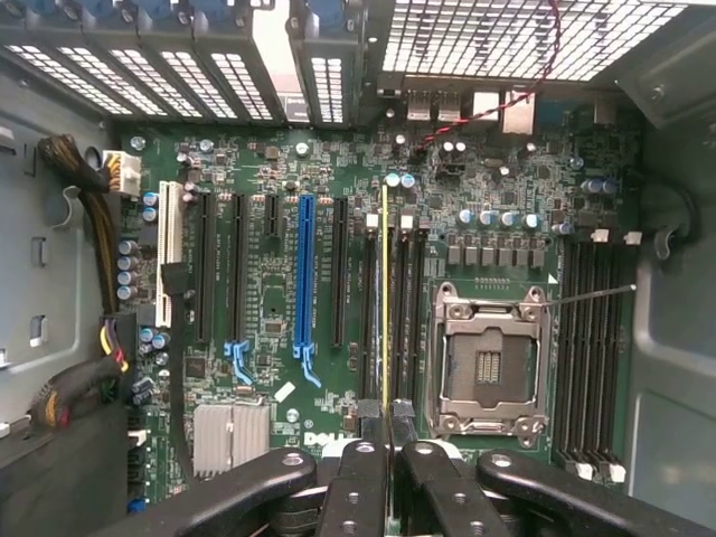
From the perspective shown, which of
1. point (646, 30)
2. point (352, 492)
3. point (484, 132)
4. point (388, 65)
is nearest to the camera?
point (352, 492)

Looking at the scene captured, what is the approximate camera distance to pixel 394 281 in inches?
10.70

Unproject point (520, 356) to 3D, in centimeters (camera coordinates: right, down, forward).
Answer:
(10.2, 5.1, 27.4)

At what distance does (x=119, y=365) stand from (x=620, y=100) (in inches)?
12.24

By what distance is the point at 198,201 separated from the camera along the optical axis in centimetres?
26.3

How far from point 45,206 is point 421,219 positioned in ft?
0.639

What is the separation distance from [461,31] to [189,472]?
28.3 centimetres

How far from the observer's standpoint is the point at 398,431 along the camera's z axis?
132mm

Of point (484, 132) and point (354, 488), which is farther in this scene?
point (484, 132)

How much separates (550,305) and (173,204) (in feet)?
0.777

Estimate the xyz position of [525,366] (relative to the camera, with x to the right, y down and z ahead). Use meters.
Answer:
(0.105, 0.058, 0.274)

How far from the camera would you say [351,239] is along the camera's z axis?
0.892 feet

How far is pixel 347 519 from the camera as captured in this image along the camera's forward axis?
0.253 ft

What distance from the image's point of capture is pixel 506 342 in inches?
10.75

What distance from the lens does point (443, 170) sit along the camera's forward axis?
26.0cm

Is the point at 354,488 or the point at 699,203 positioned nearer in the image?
the point at 354,488

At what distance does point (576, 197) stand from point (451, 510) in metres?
0.247

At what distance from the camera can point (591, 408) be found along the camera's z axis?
0.274 meters

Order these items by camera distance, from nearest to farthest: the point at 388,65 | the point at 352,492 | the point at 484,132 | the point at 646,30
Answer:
the point at 352,492
the point at 646,30
the point at 388,65
the point at 484,132

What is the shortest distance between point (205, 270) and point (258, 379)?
0.247ft

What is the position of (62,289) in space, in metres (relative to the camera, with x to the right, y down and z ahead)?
(-0.155, 0.008, 0.230)

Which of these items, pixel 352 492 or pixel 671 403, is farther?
pixel 671 403

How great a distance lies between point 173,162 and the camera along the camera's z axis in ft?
0.882
